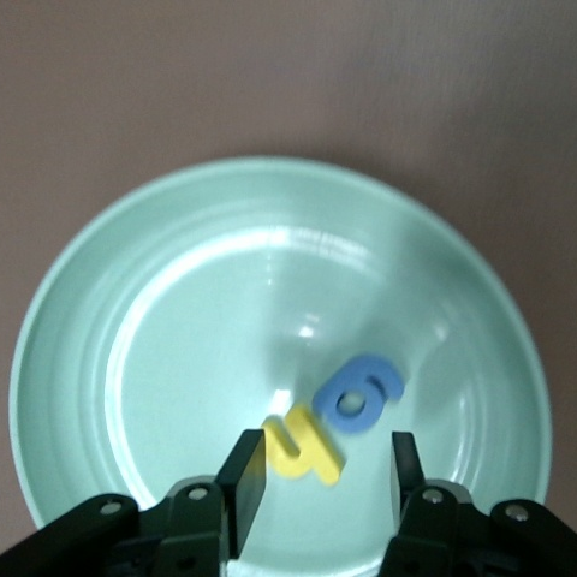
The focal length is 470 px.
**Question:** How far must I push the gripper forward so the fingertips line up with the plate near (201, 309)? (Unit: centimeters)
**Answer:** 2.8

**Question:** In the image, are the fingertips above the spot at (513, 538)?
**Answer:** yes

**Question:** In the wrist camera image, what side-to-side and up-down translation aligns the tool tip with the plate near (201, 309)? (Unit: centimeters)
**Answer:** left by 5.2, up by 5.4

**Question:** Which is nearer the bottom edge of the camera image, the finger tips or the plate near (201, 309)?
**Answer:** the finger tips

